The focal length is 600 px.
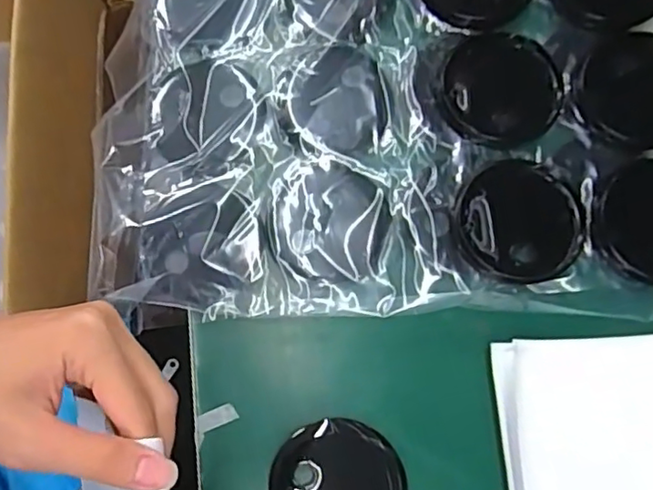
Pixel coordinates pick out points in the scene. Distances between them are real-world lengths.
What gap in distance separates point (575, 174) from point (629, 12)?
0.389ft

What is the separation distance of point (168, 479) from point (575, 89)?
34.7 cm

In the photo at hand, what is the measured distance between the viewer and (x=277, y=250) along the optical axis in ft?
1.23

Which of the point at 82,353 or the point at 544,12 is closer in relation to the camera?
the point at 82,353

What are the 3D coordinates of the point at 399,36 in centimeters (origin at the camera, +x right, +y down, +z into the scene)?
(4.5, -13.6, 42.6)

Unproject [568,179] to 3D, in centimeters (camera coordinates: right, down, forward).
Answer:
(14.7, -3.8, 40.3)

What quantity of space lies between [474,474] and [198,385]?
17.3 cm

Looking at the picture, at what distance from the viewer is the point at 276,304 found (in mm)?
370

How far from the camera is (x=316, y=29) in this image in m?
0.42

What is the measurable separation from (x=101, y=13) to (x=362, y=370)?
0.56 m

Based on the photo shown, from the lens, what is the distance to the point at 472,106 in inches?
16.30

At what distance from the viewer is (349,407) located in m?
0.36

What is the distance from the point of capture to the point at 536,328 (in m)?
0.38

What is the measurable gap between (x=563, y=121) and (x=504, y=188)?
62mm

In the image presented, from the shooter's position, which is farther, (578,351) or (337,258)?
(578,351)

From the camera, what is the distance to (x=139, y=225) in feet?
1.22

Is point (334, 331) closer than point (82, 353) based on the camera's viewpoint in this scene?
No

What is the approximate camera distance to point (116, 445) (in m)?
0.25

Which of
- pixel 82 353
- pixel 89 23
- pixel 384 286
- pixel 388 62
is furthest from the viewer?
pixel 89 23

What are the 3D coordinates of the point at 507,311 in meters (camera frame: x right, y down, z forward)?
(0.106, 0.041, 0.376)

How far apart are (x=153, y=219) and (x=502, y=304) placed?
219 mm

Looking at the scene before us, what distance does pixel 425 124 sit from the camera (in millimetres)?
408

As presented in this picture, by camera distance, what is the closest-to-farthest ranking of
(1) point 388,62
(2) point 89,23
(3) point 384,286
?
(3) point 384,286
(1) point 388,62
(2) point 89,23
